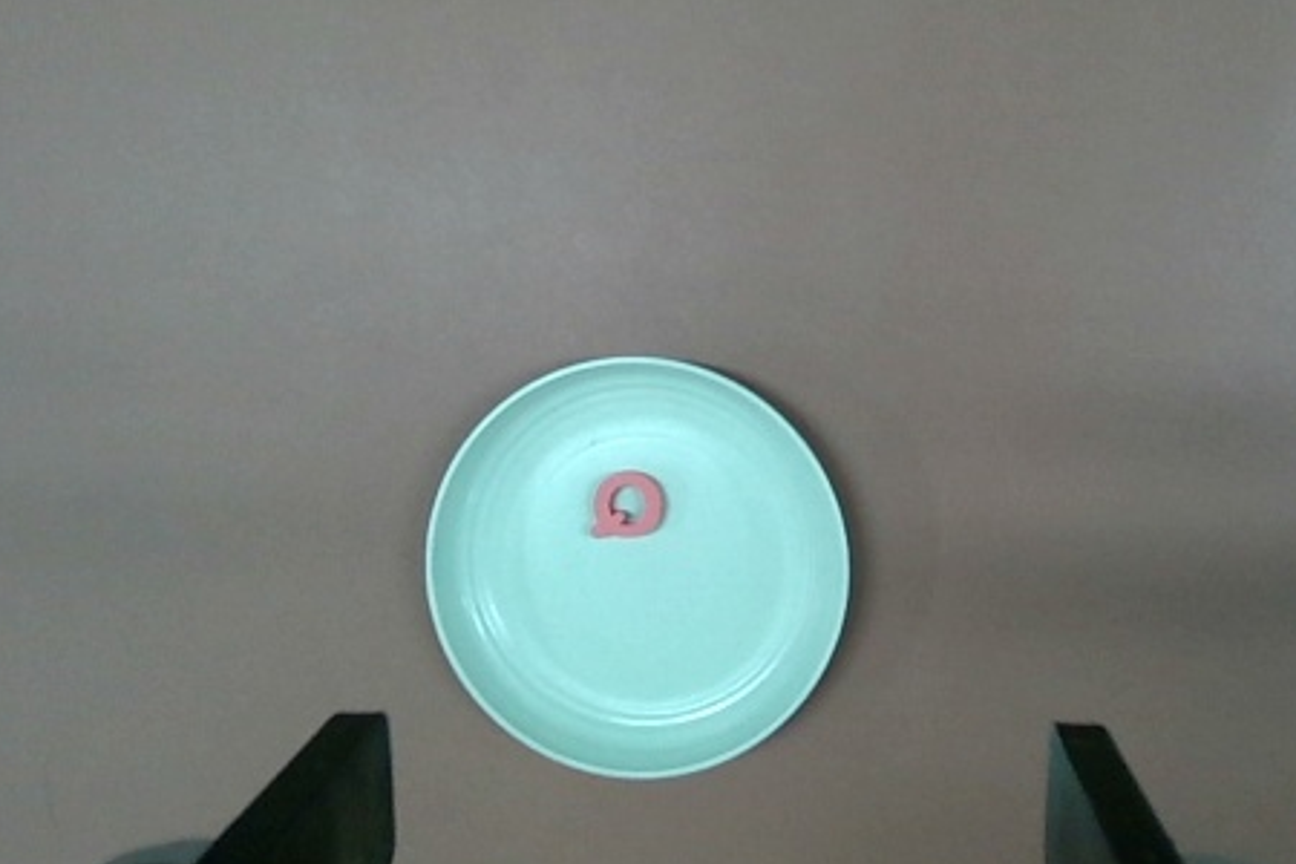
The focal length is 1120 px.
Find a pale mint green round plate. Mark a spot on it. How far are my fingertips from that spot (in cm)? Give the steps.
Where the fingertips would meet: pixel (722, 779), depth ≈ 16.4 cm
Pale mint green round plate: pixel (646, 655), depth ≈ 54.2 cm
Forward = object depth − fingertip depth = 54.2 − 16.4 = 37.8 cm
Right of the fingertips ≈ -6.0 cm
Down from the fingertips ≈ 8.2 cm
Distance = √(forward² + right² + down²) = √(37.8² + (-6.0)² + 8.2²) = 39.1 cm
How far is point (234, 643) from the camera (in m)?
0.56
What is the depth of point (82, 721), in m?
0.56
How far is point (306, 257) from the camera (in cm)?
54.6
